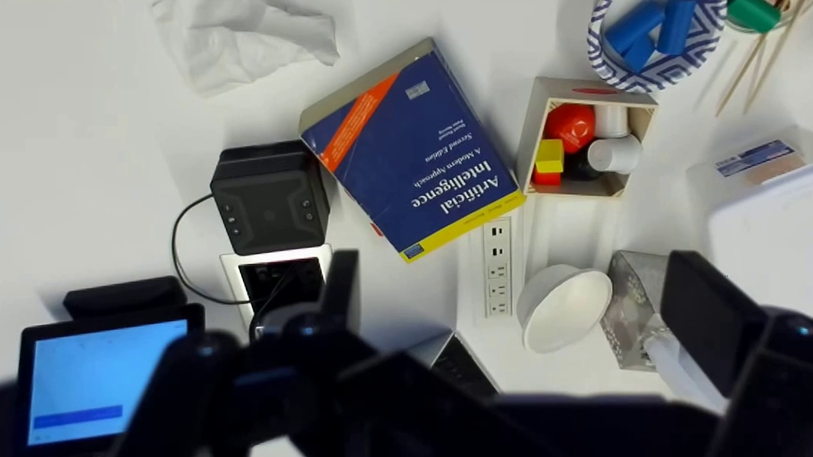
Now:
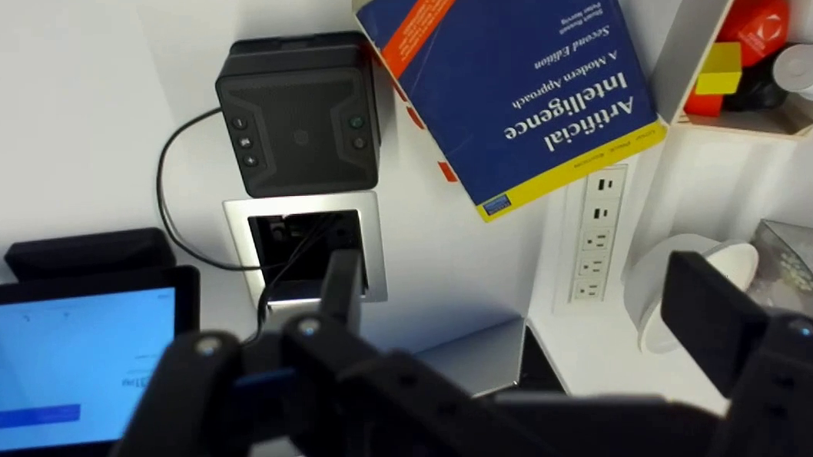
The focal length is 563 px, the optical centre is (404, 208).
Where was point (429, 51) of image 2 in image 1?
[353, 154]
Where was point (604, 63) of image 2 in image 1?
[472, 156]
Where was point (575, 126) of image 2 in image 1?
[461, 196]
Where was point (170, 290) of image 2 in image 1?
[183, 322]
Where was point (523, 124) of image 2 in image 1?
[424, 197]
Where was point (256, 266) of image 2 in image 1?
[246, 300]
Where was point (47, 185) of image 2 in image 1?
[93, 249]
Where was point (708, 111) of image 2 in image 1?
[552, 183]
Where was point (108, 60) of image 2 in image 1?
[136, 165]
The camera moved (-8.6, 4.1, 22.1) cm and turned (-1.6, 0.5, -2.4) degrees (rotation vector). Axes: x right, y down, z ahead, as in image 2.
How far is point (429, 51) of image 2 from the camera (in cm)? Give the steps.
Same point in image 1: (353, 154)
Lens distortion: small
Corrected for the turn = (353, 154) rotated by (1.6, -0.5, 2.4) degrees = (351, 136)
Parallax in y = 136 - 51 = 85 px
Pixels from centre = 136 - 208 = -72 px
Depth = (focal length * move down - pixels from centre * move ahead) / parallax = (563 * 4.1 - (-72) * 22.1) / 85 = (2308.3 - (-1591.2)) / 85 = 3899.5 / 85 = 45.9 cm
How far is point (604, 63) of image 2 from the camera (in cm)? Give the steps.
Same point in image 1: (472, 156)
Lens distortion: small
Corrected for the turn = (472, 156) rotated by (1.6, -0.5, 2.4) degrees = (470, 143)
Parallax in x = 470 - 604 = -134 px
Pixels from centre = 470 - 404 = 66 px
Depth = (focal length * move right - pixels from centre * move ahead) / parallax = (563 * (-8.6) - 66 * 22.1) / (-134) = (-4841.8 - 1458.6) / (-134) = -6300.4 / (-134) = 47.0 cm
